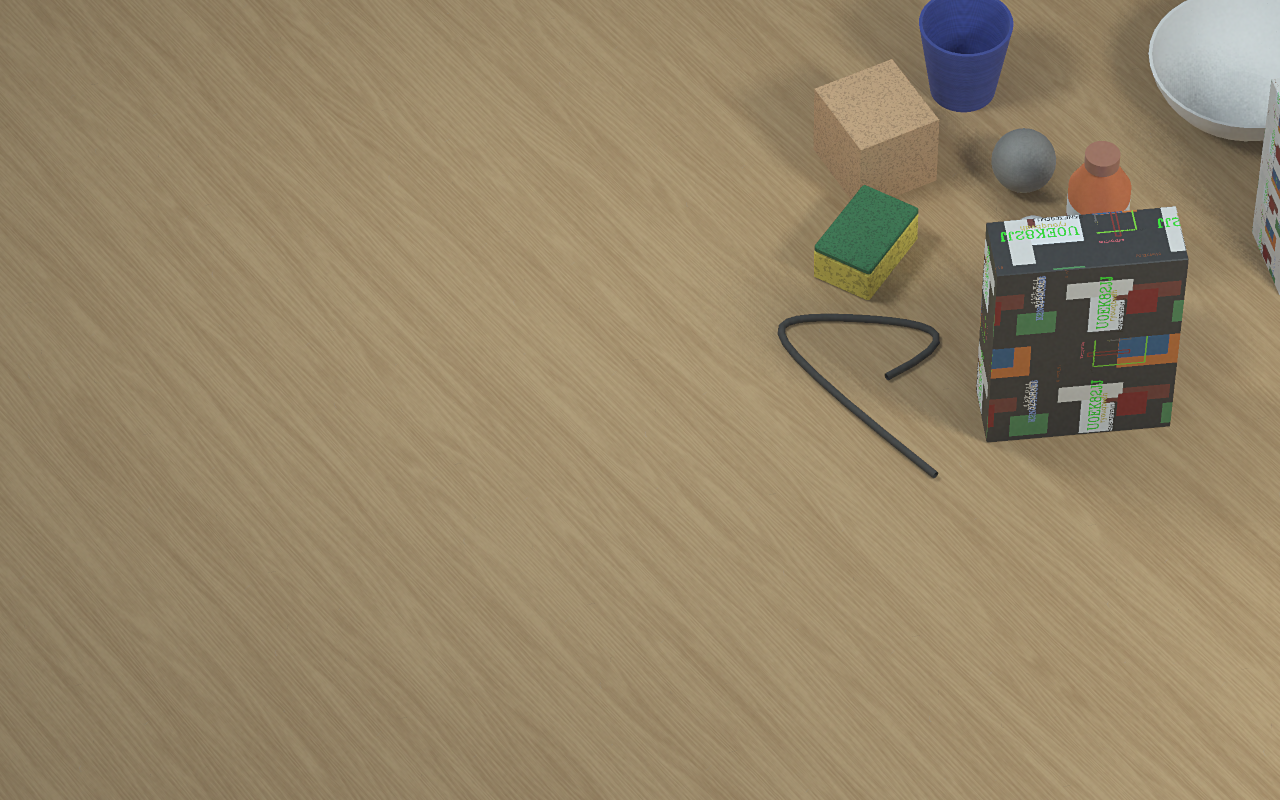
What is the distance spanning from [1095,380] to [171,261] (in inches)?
32.21

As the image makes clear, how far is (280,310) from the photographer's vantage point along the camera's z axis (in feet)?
12.825

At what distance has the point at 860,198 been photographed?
392.8cm

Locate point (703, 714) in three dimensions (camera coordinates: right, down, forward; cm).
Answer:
(5.1, 25.2, 362.1)

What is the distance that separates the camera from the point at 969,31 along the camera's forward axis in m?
4.057

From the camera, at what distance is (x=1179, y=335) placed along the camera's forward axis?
3.718 m

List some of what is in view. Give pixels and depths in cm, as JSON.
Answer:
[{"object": "box", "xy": [1080, 323], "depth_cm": 369.4}]

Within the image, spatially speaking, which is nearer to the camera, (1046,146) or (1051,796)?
(1051,796)

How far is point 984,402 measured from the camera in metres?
3.789

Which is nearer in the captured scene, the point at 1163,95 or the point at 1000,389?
the point at 1000,389

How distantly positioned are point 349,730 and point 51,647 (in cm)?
26.1

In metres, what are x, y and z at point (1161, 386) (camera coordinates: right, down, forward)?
(0.434, -0.011, 3.765)

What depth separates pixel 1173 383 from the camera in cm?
376.4

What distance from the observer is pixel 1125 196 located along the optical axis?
151.67 inches

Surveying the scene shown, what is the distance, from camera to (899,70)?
3974 millimetres

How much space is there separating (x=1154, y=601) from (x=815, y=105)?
0.577 metres

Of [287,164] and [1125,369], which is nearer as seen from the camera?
[1125,369]

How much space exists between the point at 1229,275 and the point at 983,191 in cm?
23.2
